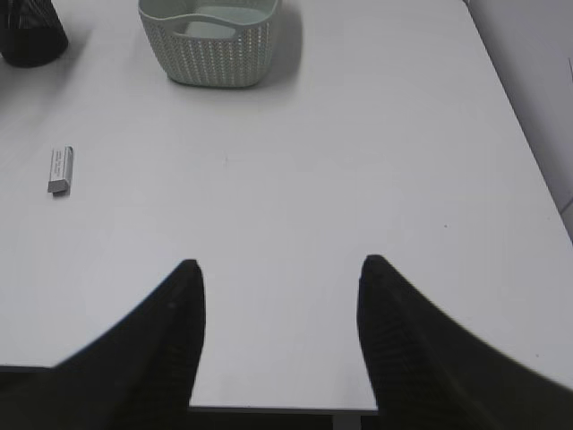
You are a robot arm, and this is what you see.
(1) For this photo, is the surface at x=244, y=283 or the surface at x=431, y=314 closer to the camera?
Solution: surface at x=431, y=314
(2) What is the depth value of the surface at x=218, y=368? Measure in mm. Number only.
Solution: 321
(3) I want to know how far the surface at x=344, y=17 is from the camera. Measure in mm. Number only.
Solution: 610
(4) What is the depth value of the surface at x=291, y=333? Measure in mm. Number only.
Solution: 337
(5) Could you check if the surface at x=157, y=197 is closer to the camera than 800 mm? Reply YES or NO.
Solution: YES
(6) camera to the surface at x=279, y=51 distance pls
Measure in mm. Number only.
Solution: 560
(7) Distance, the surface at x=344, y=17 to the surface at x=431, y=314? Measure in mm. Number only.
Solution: 591
